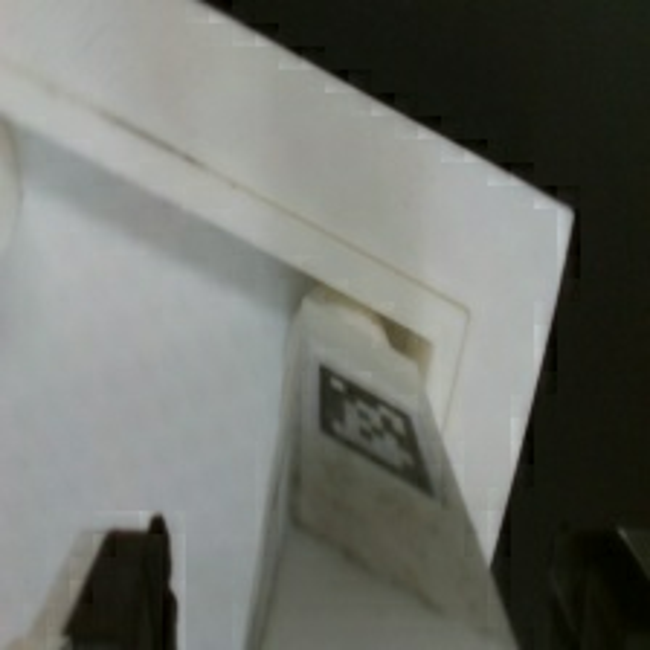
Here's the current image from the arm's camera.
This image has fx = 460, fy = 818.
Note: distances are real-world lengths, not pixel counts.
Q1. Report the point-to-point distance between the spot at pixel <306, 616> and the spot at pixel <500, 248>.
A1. The estimated distance from the spot at pixel <500, 248> to the spot at pixel <306, 616> is 0.080 m.

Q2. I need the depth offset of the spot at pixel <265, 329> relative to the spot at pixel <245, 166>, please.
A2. The difference in camera distance, the spot at pixel <265, 329> minus the spot at pixel <245, 166>, is 0.033 m.

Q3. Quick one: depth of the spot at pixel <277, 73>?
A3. The distance from the camera to the spot at pixel <277, 73> is 0.106 m.

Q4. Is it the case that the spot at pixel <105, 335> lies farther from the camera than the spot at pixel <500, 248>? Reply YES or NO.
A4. YES

